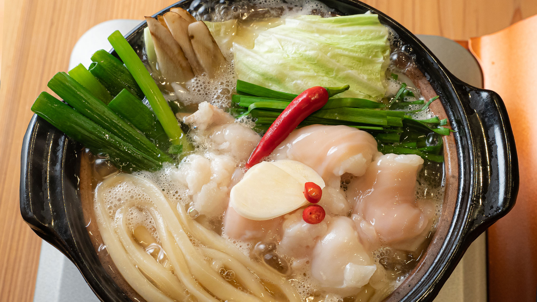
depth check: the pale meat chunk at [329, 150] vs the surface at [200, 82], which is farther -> Comparing the pale meat chunk at [329, 150] with the surface at [200, 82], the object at greater depth is the surface at [200, 82].
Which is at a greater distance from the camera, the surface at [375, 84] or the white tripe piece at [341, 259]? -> Of the pair the surface at [375, 84] and the white tripe piece at [341, 259], the one farther out is the surface at [375, 84].
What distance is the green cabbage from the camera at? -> The green cabbage lies at roughly 21.2 centimeters from the camera.
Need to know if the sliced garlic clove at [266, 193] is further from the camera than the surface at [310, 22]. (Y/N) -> N
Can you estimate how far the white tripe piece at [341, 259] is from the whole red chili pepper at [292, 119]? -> Going straight from the whole red chili pepper at [292, 119] to the white tripe piece at [341, 259] covers 7.1 centimeters.
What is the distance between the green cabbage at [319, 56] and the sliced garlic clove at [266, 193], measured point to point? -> Straight-line distance, the green cabbage at [319, 56] to the sliced garlic clove at [266, 193]: 8.7 centimeters.
